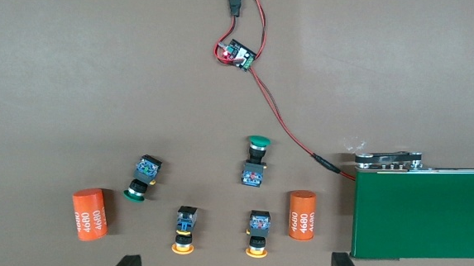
Measuring distance in pixels from the image's bottom edge, which of the green buttons at (141, 178) or the yellow buttons at (184, 230) is farther?
Answer:
the green buttons
Gust hitting the green buttons at (141, 178) on its outward-facing side: would it move left or right in the photo?
Answer:
right
